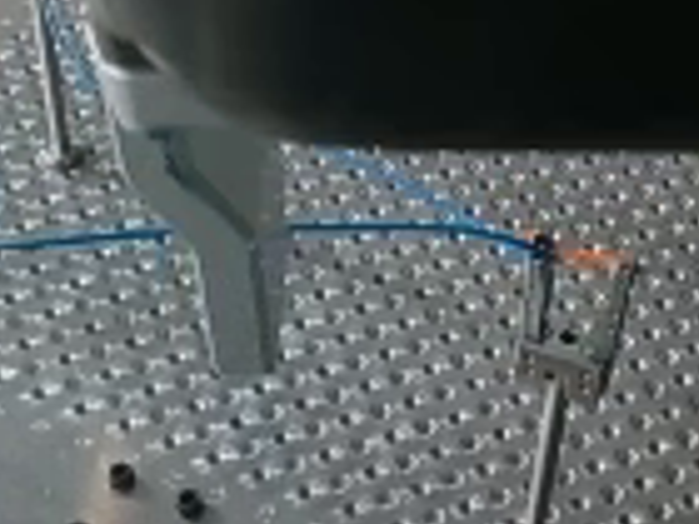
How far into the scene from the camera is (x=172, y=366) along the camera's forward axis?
0.641 metres

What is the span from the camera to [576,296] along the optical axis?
2.211 ft

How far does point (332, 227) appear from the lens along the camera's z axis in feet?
2.244

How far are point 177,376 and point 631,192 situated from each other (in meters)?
0.241

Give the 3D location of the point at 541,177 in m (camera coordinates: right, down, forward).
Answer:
(0.093, -0.041, 0.733)

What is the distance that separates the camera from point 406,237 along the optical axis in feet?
2.298

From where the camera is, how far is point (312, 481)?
60.0 centimetres

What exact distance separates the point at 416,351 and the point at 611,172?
15.5 cm

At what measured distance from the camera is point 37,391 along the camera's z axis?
63.0 centimetres

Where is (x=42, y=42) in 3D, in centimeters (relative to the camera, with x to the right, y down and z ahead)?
(-13.6, -9.8, 68.2)

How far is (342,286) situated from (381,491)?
0.114 m

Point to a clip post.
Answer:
(576, 336)

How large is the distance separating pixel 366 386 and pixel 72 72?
25.4 cm

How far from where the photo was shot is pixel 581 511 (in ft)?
1.941

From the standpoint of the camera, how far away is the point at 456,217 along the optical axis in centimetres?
70.6
